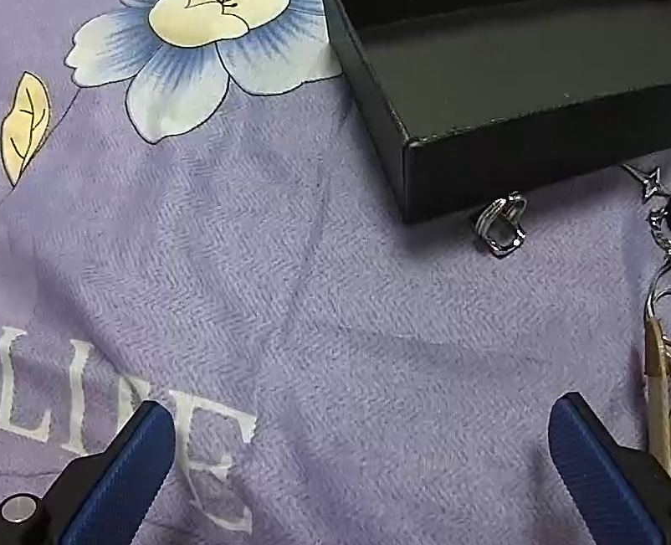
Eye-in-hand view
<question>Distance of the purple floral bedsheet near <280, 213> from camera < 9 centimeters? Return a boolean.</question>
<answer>False</answer>
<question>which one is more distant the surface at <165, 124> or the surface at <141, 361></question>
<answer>surface at <165, 124></answer>
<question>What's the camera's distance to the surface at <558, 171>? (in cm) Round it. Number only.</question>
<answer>15</answer>
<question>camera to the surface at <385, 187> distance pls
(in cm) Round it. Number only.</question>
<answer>16</answer>
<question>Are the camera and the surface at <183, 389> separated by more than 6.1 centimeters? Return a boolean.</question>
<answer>True</answer>
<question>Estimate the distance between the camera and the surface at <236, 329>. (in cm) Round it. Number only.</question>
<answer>15</answer>
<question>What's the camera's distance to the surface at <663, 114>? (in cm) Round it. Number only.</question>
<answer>14</answer>
